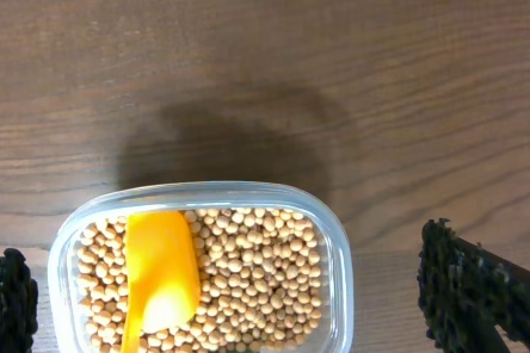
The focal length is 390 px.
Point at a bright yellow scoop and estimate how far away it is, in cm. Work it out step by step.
Location: (161, 264)
Edge pixels: (160, 329), (164, 212)
Apparent size = √((164 - 160)² + (329 - 212)²) = 117 px
Real size ≈ 5.8 cm
Distance from the camera = focal length × real size / apparent size = 390 × 5.8 / 117 = 19.3 cm
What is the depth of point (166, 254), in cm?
19.7
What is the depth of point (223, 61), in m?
0.258
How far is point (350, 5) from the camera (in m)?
0.250
